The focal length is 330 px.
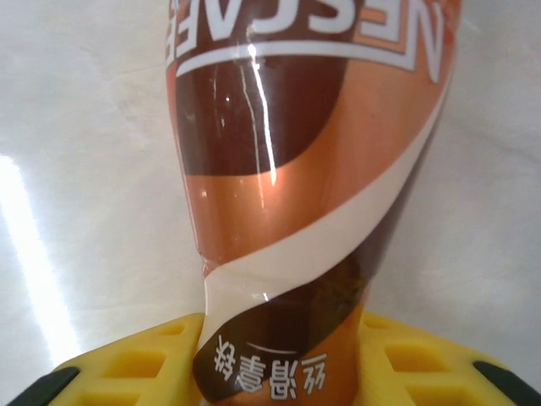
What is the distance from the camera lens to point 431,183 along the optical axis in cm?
10.3

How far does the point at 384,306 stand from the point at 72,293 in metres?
0.095

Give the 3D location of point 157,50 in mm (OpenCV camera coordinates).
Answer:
(-36, -50, 108)

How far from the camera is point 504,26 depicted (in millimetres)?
108

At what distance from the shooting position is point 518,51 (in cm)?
10.7

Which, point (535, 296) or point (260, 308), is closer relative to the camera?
point (260, 308)

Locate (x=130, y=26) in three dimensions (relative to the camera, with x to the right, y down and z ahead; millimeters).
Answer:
(-45, -59, 109)

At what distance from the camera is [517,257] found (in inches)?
3.98

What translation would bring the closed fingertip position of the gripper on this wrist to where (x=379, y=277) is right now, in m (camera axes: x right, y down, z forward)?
(0.033, -0.013, 0.008)

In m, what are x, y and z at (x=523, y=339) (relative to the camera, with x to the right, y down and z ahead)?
(0.077, 0.041, 0.099)

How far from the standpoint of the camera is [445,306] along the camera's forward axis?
10.0 cm

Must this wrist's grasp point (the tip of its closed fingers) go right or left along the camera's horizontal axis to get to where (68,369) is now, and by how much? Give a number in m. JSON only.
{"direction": "left", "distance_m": 0.039}

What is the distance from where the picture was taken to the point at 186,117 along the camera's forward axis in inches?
2.37

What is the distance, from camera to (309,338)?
0.196ft

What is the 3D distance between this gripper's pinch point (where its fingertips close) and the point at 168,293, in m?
0.033

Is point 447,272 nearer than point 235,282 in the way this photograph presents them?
No

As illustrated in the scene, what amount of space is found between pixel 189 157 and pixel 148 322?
62 millimetres

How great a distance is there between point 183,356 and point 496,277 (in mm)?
94

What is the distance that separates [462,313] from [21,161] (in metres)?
0.145

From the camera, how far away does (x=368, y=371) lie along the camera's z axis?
0.198ft

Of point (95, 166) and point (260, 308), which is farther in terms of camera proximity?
point (95, 166)

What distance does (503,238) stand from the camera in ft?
0.333

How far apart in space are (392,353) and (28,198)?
112 millimetres

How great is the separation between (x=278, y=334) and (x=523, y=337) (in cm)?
8.6
